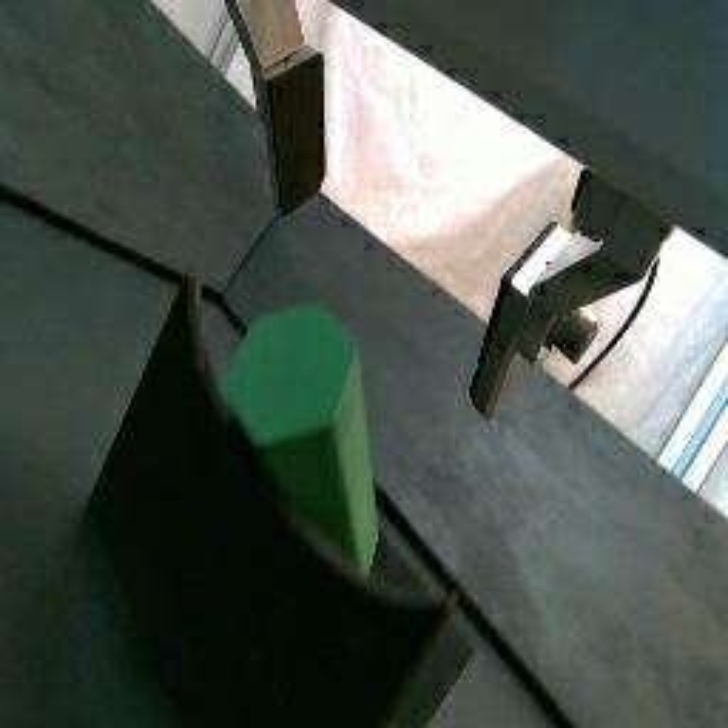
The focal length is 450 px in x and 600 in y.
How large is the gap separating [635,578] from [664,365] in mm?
227

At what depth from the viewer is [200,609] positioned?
13.1 cm

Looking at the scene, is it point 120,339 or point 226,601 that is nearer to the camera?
point 226,601

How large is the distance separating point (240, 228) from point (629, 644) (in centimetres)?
46.5

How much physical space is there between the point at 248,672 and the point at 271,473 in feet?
0.131

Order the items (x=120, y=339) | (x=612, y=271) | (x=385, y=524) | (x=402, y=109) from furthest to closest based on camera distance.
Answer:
(x=402, y=109)
(x=385, y=524)
(x=120, y=339)
(x=612, y=271)

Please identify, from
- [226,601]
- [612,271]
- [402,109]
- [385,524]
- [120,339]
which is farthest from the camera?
[402,109]

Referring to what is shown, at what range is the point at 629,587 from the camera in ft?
1.030

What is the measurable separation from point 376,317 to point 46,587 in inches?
14.45

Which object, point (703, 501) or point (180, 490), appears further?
point (703, 501)

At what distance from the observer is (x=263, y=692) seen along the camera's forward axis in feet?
0.379

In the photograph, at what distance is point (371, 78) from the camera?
2.368 ft

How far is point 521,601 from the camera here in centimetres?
30.6

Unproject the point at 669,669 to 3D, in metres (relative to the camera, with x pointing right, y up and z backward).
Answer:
(0.203, -0.146, -0.285)

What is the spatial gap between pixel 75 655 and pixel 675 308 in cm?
55.5

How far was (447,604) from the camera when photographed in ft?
0.318

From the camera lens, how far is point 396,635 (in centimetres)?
10.0

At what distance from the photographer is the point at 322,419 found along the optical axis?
0.123 m

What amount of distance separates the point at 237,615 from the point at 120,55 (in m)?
0.429

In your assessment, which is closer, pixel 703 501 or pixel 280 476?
pixel 280 476

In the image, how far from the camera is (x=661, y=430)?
45.9 cm

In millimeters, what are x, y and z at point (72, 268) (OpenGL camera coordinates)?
(-198, 52, -309)

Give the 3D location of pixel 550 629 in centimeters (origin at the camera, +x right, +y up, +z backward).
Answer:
(13.1, -13.2, -29.7)
